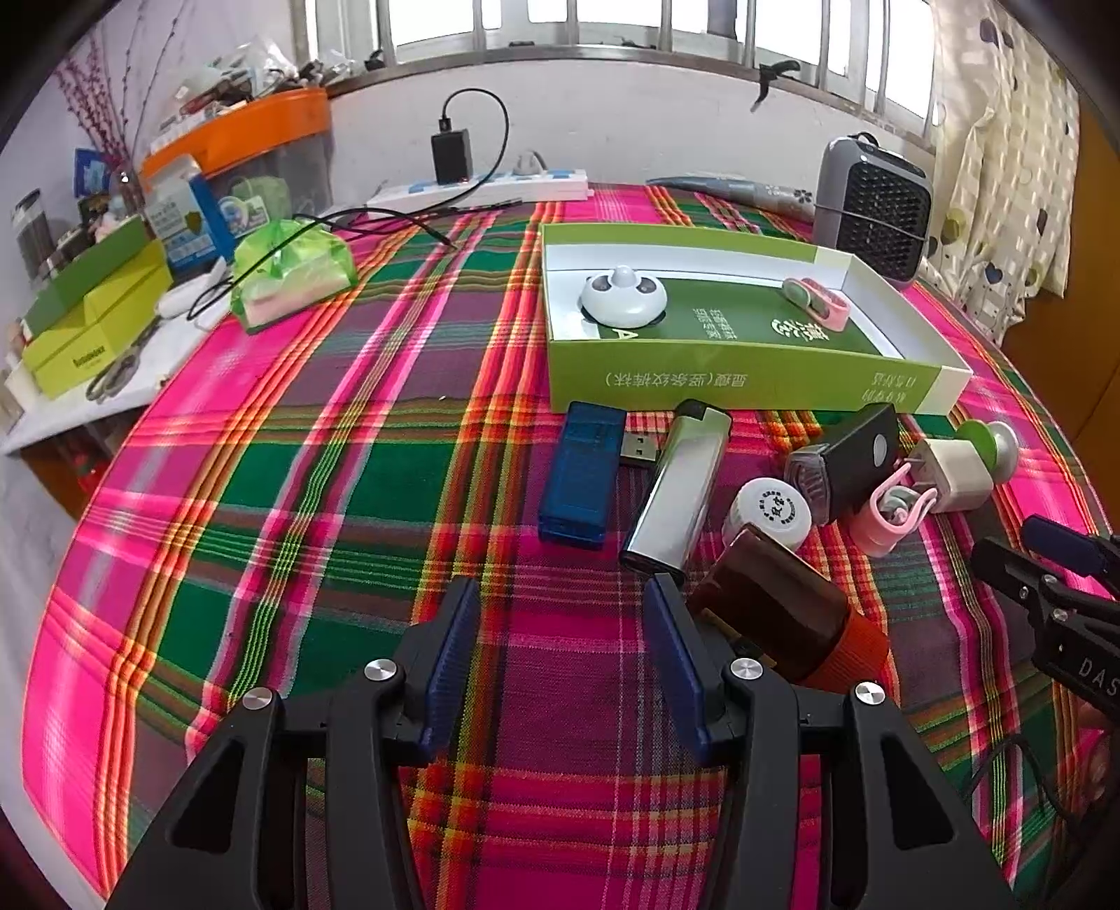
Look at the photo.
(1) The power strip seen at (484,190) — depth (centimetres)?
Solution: roughly 38.8 centimetres
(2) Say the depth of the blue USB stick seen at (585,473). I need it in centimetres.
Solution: roughly 13.7 centimetres
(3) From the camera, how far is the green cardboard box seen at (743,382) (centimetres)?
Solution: roughly 16.2 centimetres
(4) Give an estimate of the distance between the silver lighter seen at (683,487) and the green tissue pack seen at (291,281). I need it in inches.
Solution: roughly 11.0 inches
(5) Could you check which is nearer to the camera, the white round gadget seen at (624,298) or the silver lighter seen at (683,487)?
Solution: the silver lighter
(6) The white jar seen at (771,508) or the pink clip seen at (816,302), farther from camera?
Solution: the pink clip
